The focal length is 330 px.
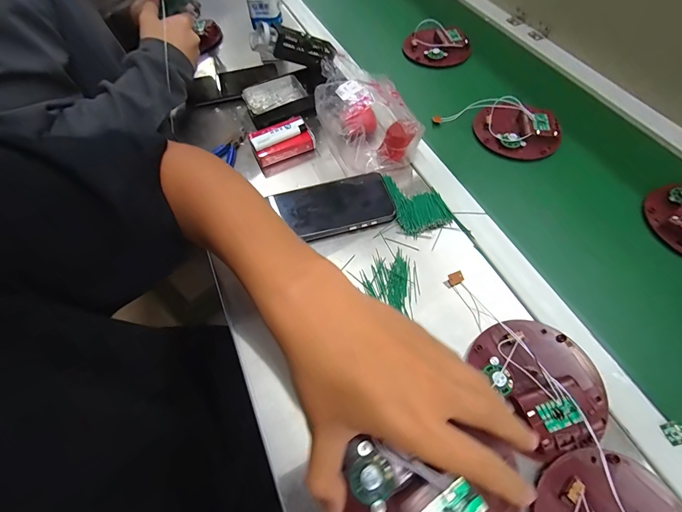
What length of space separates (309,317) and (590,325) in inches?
19.69

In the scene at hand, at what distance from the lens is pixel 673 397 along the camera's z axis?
394mm

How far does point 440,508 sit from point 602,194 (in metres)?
0.535

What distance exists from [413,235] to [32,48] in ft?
1.663

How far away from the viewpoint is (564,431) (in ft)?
0.904

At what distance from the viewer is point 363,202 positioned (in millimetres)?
420

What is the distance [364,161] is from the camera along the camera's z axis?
446 millimetres

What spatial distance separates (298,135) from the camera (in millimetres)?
472

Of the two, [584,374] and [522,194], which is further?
[522,194]

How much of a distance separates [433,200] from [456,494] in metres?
0.315

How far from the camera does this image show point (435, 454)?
0.184 meters

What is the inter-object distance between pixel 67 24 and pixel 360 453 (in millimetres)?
623

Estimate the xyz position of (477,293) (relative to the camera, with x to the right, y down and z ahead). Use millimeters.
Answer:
(156, 43, 371)

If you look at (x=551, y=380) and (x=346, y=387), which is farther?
(x=551, y=380)

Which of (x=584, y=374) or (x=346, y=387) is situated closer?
(x=346, y=387)

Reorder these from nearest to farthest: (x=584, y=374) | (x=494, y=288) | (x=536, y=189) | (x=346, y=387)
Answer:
(x=346, y=387), (x=584, y=374), (x=494, y=288), (x=536, y=189)

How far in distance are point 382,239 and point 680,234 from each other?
1.138ft

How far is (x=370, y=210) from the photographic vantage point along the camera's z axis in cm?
41.3

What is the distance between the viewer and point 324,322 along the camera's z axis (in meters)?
0.192

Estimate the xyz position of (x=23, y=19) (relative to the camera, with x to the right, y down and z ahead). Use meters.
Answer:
(-0.370, -0.275, 0.379)

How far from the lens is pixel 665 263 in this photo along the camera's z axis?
0.462 metres

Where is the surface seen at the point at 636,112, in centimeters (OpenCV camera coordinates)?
(45.9, -22.3, 50.6)

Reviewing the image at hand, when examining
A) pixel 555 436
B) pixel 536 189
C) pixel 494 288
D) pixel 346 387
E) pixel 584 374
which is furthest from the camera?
pixel 536 189
